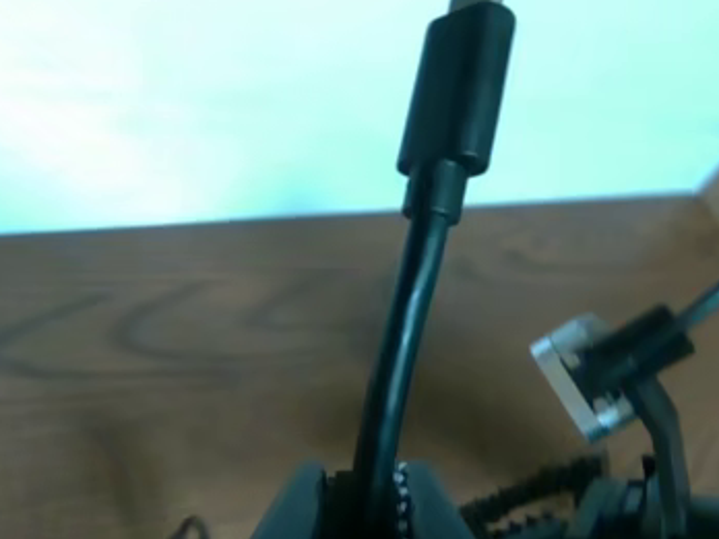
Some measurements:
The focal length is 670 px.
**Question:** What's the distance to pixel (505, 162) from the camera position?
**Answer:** 0.701 metres

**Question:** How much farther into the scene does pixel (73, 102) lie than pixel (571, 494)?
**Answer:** 0.153 metres

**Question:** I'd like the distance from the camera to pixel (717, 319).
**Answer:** 0.788 metres

